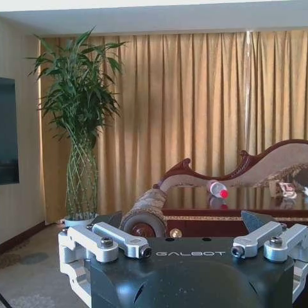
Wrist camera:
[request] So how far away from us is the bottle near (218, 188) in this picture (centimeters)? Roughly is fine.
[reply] I'd estimate 108 cm.
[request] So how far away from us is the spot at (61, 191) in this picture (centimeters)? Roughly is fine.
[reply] I'd estimate 325 cm.
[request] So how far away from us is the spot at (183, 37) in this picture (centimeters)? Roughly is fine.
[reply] I'd estimate 300 cm.
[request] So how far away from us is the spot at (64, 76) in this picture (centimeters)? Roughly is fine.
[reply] I'd estimate 234 cm.
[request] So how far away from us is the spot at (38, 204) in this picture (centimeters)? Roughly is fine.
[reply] I'd estimate 315 cm.
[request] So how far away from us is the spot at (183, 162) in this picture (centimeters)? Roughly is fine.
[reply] I'd estimate 251 cm.
